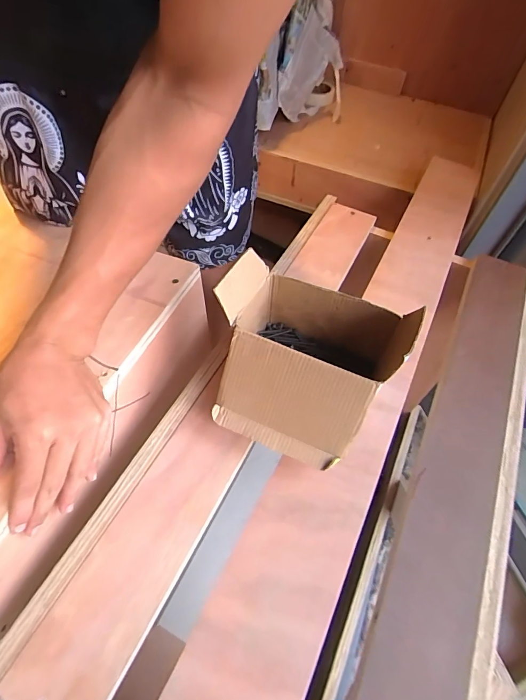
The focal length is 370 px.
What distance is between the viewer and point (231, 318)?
0.367m

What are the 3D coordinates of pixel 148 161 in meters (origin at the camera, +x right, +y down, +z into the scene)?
(-0.086, -0.142, 0.279)

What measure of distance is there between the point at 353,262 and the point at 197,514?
1.447 ft

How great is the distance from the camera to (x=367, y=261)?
0.593 metres

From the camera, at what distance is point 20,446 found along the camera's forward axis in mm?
286

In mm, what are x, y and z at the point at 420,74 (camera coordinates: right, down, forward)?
(446, -783, 1056)

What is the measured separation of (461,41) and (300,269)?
39.17 inches

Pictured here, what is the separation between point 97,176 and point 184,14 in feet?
0.412

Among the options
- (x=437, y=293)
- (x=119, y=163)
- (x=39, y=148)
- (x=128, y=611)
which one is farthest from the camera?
(x=437, y=293)

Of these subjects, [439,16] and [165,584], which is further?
[439,16]

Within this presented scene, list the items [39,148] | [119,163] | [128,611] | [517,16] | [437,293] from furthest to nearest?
[517,16] → [437,293] → [39,148] → [128,611] → [119,163]

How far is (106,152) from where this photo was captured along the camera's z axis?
0.931 feet

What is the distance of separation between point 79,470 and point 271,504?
180 mm

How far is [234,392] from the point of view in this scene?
14.89 inches

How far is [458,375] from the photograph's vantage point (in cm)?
49.9

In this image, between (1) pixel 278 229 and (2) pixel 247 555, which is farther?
(1) pixel 278 229

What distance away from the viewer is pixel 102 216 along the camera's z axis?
0.956 feet

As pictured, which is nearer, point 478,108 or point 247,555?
point 247,555

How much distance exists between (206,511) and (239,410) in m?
0.101

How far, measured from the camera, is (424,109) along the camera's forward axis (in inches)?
41.18

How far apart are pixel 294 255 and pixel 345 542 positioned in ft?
1.293

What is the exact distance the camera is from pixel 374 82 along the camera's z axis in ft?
3.410

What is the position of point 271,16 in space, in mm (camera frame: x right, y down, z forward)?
(5, -195, 217)
